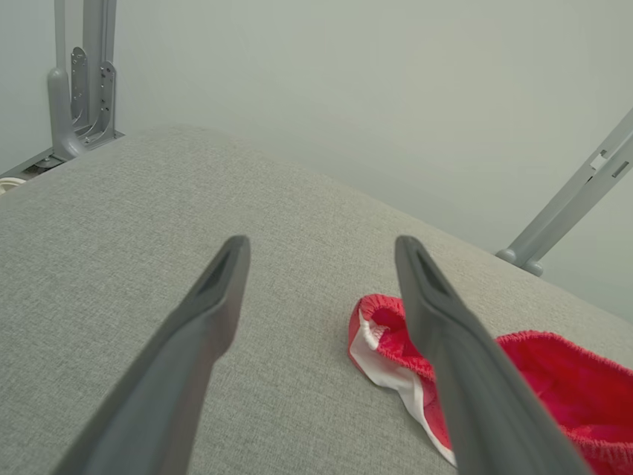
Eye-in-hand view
point (97, 272) range from camera ... 9.8 inches
depth of point (525, 143) ... 26.5 inches
camera-to-point (137, 391) distance ... 2.4 inches
depth of point (22, 277) ... 9.1 inches
point (345, 301) z-depth ... 12.0 inches
depth reading for point (440, 96) ... 26.0 inches
